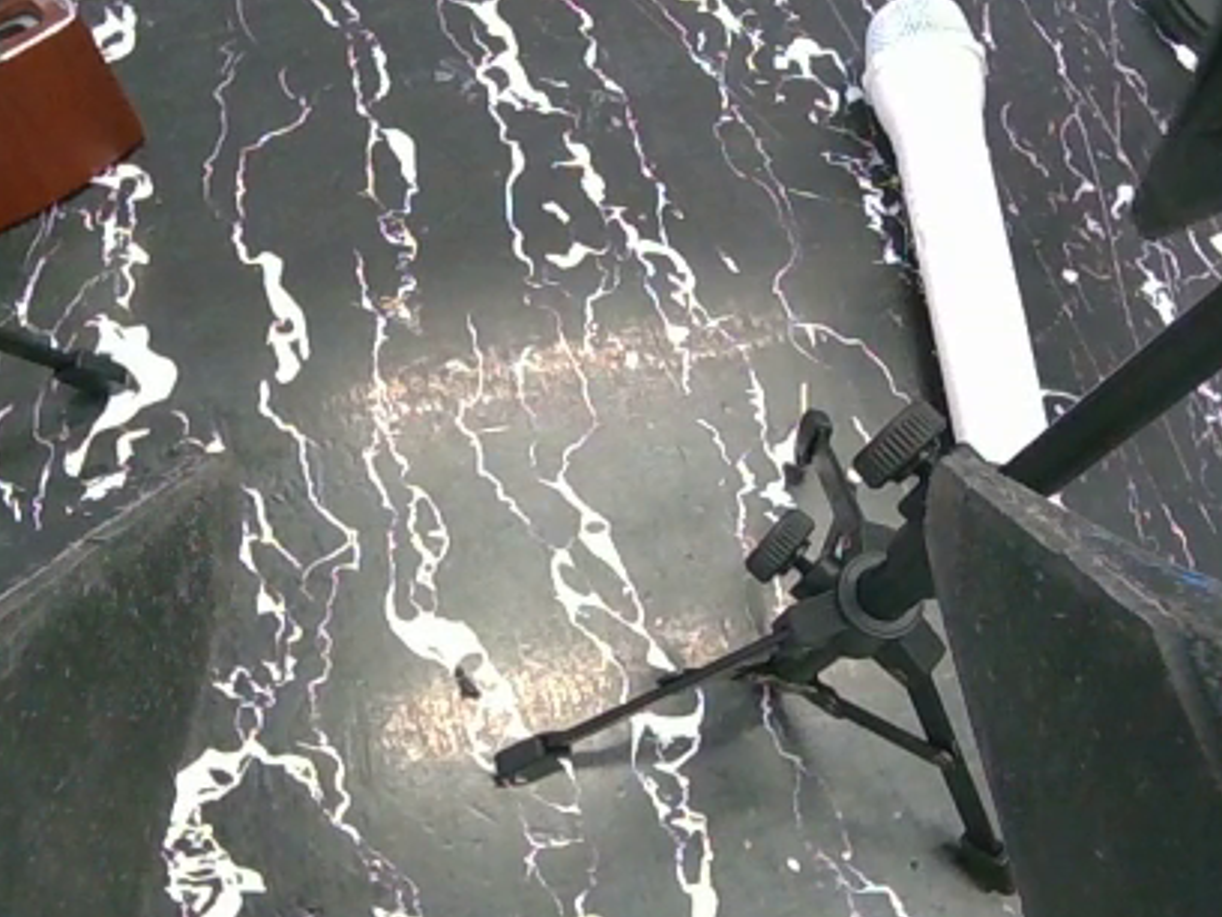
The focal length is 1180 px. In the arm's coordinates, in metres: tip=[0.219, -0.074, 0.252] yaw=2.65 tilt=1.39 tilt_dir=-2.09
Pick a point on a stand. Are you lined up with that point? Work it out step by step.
Stand: at (861, 615)
Spot straight below the gripper: (465, 782)
Gap right in the picture ≈ 0.091 m
Gap up in the picture ≈ 0.027 m
Picture right, in the arm's axes = (cos(yaw), sin(yaw)) = (cos(2.65), sin(2.65)) = (-0.882, 0.472)
Picture up, in the arm's axes = (-sin(yaw), cos(yaw)) = (-0.472, -0.882)
Move = gap right × picture right + gap up × picture up = 0.091 × (-0.882, 0.472) + 0.027 × (-0.472, -0.882) = (-0.093, 0.019) m
Goal = tip + move = (0.219, -0.074) + (-0.093, 0.019) = (0.126, -0.055) m
Distance to move = √((-0.093)² + 0.019²) = 0.095 m
Lined up (within 0.02 m)? 0.095 ≥ 0.02, so no
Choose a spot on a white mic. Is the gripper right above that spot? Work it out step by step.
White mic: at (956, 214)
Spot straight below the gripper: (465, 782)
Gap right in the picture ≈ 0.171 m
Gap up in the picture ≈ 0.204 m
Picture right, in the arm's axes = (cos(yaw), sin(yaw)) = (cos(2.65), sin(2.65)) = (-0.882, 0.472)
Picture up, in the arm's axes = (-sin(yaw), cos(yaw)) = (-0.472, -0.882)
Move = gap right × picture right + gap up × picture up = 0.171 × (-0.882, 0.472) + 0.204 × (-0.472, -0.882) = (-0.247, -0.099) m
Goal = tip + move = (0.219, -0.074) + (-0.247, -0.099) = (-0.028, -0.173) m
Distance to move = √((-0.247)² + (-0.099)²) = 0.266 m
Lined up (within 0.02 m)? 0.266 ≥ 0.02, so no
